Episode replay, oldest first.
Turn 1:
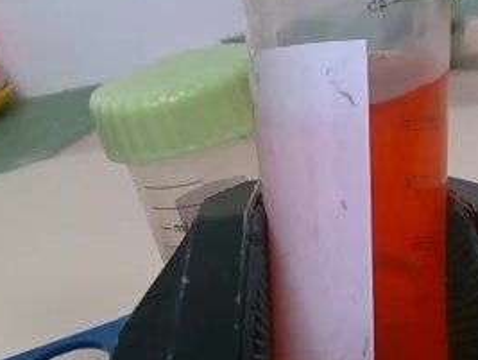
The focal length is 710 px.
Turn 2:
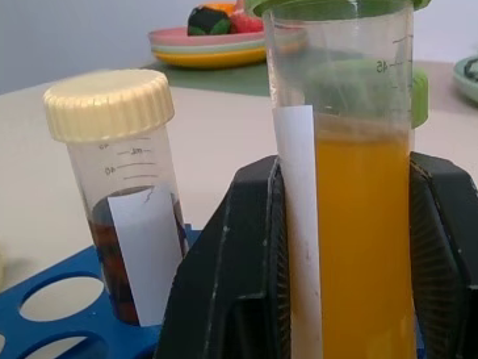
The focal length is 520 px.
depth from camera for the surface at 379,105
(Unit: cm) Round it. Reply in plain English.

Around 8 cm.

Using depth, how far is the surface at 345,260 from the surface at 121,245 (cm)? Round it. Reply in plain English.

I'd say 8 cm.

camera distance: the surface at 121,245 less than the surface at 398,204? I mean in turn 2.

no

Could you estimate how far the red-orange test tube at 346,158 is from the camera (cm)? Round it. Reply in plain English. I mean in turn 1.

Somewhere near 8 cm.

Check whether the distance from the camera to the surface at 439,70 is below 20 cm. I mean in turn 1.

yes

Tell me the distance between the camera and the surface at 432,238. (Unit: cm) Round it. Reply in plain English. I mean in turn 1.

It's roughly 8 cm from the lens.

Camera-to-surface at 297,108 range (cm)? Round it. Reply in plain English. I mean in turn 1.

Depth: 8 cm.

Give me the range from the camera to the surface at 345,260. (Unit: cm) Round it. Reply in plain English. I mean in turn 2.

Approximately 9 cm.

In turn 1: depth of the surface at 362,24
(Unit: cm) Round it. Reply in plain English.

The camera is 8 cm from the surface at 362,24.

